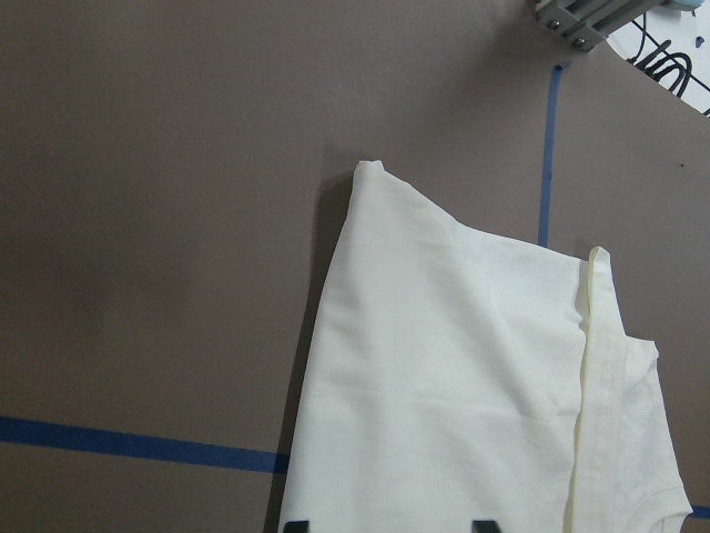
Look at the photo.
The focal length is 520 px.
Compute the depth of the spot at pixel x=541, y=482 in camera coordinates. [centimetres] Answer in JSON.
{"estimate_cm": 35.2}
Compute the depth of the spot at pixel x=101, y=202 in camera coordinates. [centimetres] Answer in JSON.
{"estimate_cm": 25.0}
Compute the depth of the spot at pixel x=541, y=496 in camera coordinates. [centimetres] Answer in JSON.
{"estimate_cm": 35.0}
Compute the depth of the spot at pixel x=447, y=169 in camera coordinates. [centimetres] Answer in JSON.
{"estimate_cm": 36.2}
Compute the depth of the spot at pixel x=269, y=53 in camera coordinates. [centimetres] Answer in JSON.
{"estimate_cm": 30.8}
Compute the depth of the spot at pixel x=676, y=287 in camera coordinates. [centimetres] Answer in JSON.
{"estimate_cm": 47.6}
depth from camera for the spot at pixel x=572, y=455
[centimetres] Answer in JSON.
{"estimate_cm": 37.2}
Based on this photo, what's the distance between the spot at pixel x=447, y=169 and the spot at pixel x=572, y=455? [centimetres] Answer in JSON.
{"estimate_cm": 22.5}
